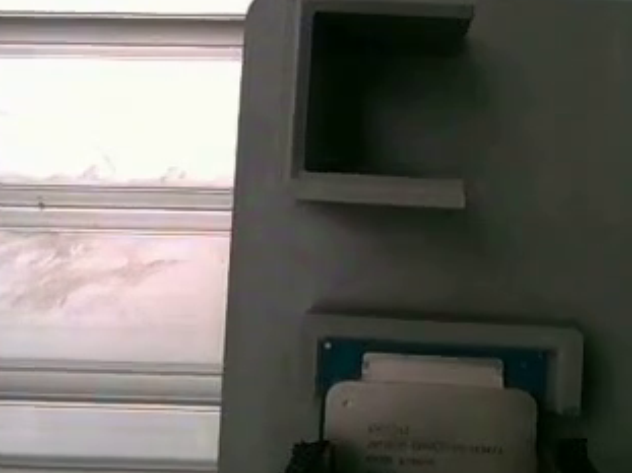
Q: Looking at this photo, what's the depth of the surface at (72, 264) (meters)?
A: It's about 0.191 m away.
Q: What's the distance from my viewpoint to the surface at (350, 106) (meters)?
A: Maybe 0.175 m.
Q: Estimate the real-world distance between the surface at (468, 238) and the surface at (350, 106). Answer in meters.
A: I get 0.039 m.
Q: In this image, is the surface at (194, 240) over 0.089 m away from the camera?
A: Yes.
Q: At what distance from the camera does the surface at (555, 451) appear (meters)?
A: I'd estimate 0.149 m.
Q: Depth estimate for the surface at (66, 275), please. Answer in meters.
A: Roughly 0.191 m from the viewpoint.
